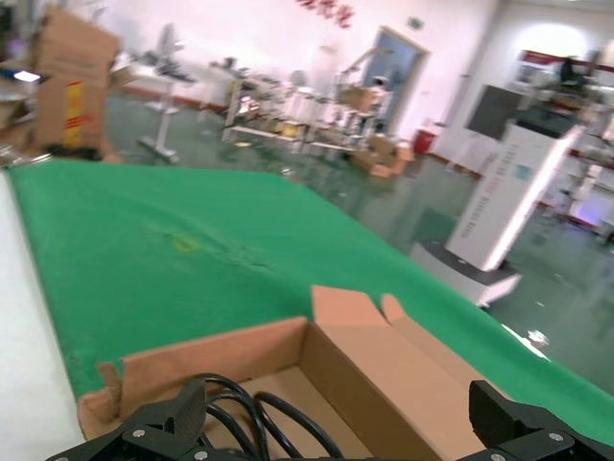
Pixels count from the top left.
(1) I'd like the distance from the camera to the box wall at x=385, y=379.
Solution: 34.7 cm, roughly.
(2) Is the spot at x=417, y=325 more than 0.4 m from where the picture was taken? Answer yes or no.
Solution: Yes
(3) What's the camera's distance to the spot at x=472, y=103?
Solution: About 614.4 cm.
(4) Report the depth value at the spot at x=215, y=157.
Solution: 356.6 cm, roughly.
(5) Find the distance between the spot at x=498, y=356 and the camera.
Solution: It's roughly 52.7 cm from the lens.
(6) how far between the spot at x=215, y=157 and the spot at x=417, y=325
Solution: It comes to 331.5 cm.
